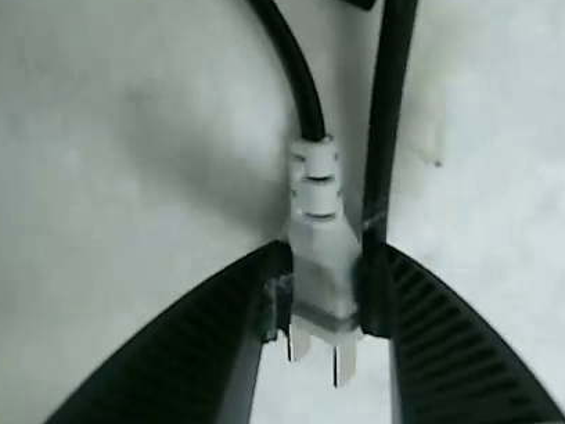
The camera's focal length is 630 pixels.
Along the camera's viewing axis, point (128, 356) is 4 in out.
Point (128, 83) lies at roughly 4 in from the camera.
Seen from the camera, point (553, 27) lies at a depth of 4 in.
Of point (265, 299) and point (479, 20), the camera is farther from point (265, 299).
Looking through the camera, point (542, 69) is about 4 in away.
